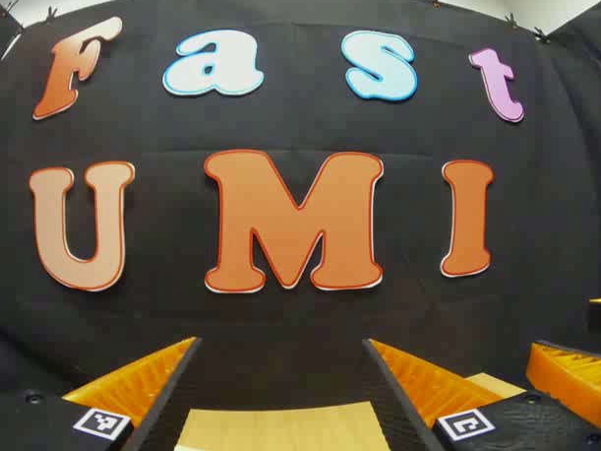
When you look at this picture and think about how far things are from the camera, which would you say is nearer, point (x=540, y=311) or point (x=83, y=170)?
Point (x=83, y=170)
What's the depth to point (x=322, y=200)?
Roughly 68 centimeters
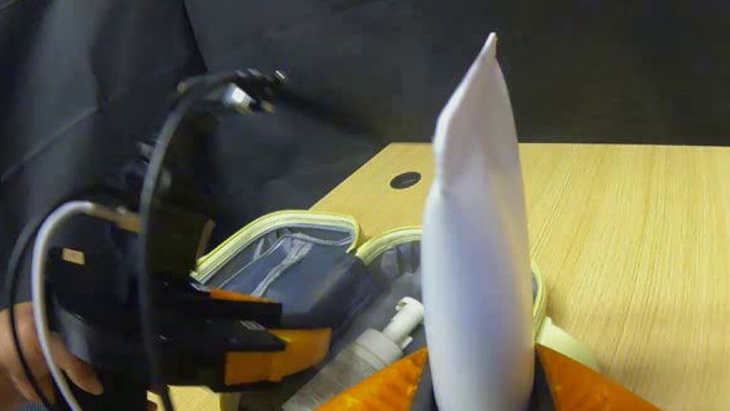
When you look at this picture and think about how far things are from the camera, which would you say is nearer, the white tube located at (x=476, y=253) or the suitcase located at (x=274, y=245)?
The white tube
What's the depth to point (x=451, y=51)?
Roughly 53 centimeters
